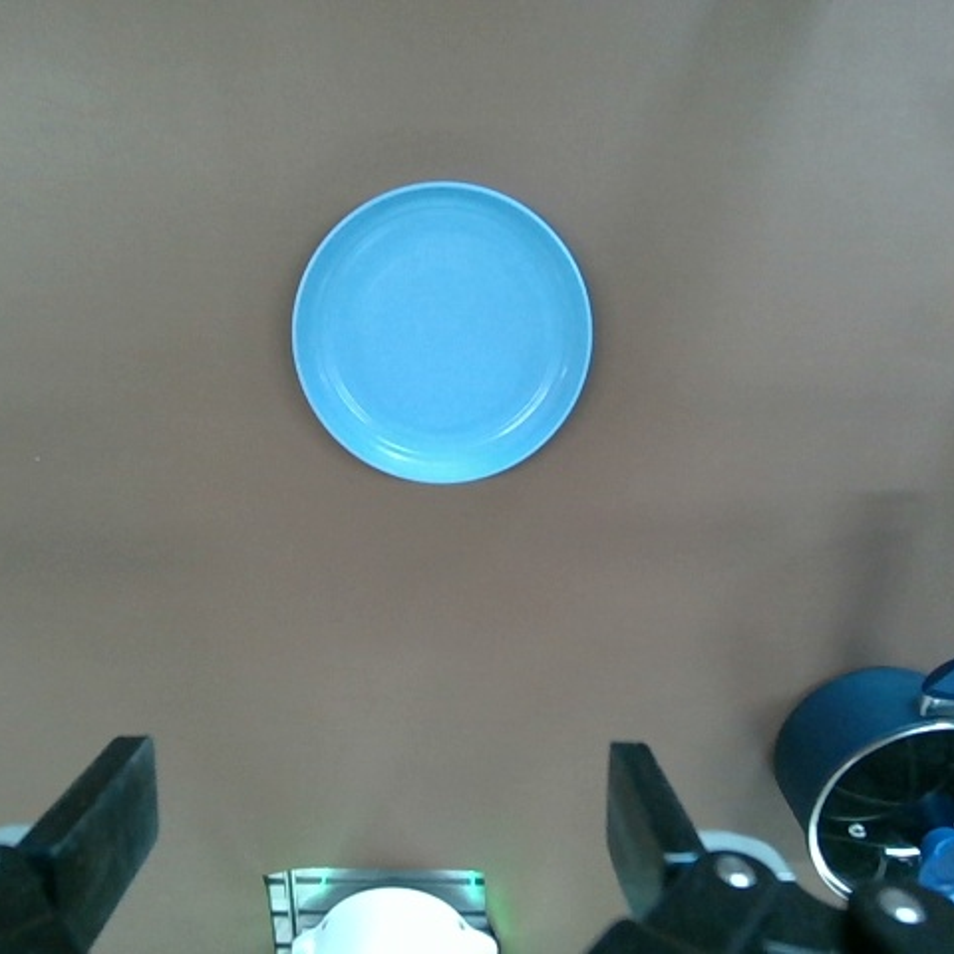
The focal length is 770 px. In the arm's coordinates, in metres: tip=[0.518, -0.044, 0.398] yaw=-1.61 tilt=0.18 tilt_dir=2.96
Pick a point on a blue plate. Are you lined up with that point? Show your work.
Blue plate: pixel (442, 309)
Where the gripper would land: (433, 402)
Error right in the image ≈ 0.006 m
Error up in the image ≈ 0.064 m
Image right, in the arm's axes = (cos(yaw), sin(yaw)) = (cos(-1.61), sin(-1.61)) = (-0.039, -0.999)
Image up, in the arm's axes = (-sin(yaw), cos(yaw)) = (0.999, -0.039)
Move = error right × image right + error up × image up = 0.006 × (-0.039, -0.999) + 0.064 × (0.999, -0.039) = (0.064, -0.008) m
New position = tip + move = (0.518, -0.044) + (0.064, -0.008) = (0.582, -0.052) m
Length of the move = √(0.064² + (-0.008)²) = 0.064 m
Lined up (within 0.02 m)? 0.064 ≥ 0.02, so no
